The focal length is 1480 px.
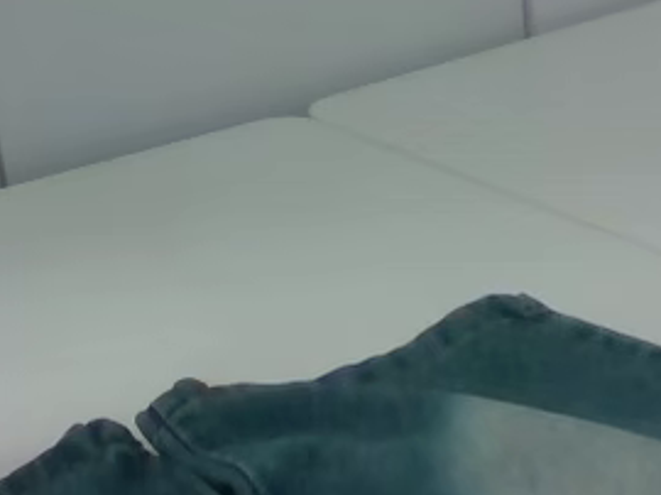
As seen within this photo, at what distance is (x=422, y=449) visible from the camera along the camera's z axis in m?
0.506

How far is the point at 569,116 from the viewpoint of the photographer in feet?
2.887

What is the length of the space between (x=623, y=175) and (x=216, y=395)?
312 millimetres

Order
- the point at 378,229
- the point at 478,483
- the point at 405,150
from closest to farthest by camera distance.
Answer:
the point at 478,483 → the point at 378,229 → the point at 405,150

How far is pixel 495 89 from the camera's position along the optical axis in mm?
951

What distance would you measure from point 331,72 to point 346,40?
0.024 meters

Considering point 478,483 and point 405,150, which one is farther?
point 405,150

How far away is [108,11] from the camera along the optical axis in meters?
0.915

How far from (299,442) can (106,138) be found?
1.540ft

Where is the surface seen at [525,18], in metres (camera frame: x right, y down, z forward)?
(0.138, -0.163, 1.060)

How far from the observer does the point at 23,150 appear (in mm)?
919

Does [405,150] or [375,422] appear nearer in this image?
[375,422]

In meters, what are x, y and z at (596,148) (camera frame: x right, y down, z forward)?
(0.145, -0.055, 0.824)

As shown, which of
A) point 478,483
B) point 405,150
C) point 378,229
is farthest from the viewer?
point 405,150

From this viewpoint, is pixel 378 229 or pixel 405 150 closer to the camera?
pixel 378 229

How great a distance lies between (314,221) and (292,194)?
4.8cm

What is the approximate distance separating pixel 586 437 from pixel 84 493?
174mm

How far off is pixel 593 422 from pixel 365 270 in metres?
0.209

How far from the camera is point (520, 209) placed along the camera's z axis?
75.3 centimetres

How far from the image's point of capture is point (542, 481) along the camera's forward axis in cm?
48.8

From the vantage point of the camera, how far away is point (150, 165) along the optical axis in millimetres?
898

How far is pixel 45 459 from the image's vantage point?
21.39 inches

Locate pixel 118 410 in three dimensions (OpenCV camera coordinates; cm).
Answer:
(-8.6, 6.7, 60.3)
